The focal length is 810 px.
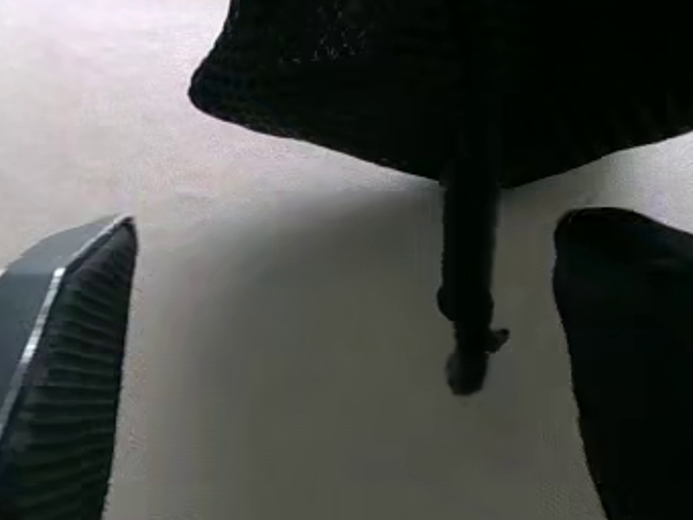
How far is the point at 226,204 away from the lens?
15.6 cm

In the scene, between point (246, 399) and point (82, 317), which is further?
point (246, 399)

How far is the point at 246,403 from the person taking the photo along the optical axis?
116 millimetres

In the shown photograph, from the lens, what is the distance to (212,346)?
0.128 m

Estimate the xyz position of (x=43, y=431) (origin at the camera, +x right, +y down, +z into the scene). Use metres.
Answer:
(-0.024, 0.014, 0.063)

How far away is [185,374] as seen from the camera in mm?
124

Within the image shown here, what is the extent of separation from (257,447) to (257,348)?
0.019 metres

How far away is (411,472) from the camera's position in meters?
0.100

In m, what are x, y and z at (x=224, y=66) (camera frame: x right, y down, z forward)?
(-0.024, -0.038, 0.155)

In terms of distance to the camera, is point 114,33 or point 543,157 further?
point 114,33

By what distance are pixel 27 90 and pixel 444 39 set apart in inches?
5.25

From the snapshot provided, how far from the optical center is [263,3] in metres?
0.134

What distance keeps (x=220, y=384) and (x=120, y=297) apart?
3.5 cm

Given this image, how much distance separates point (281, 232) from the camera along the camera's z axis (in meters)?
0.147

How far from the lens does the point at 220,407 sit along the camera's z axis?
4.59 inches

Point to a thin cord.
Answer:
(464, 273)

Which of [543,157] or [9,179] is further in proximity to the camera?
[9,179]
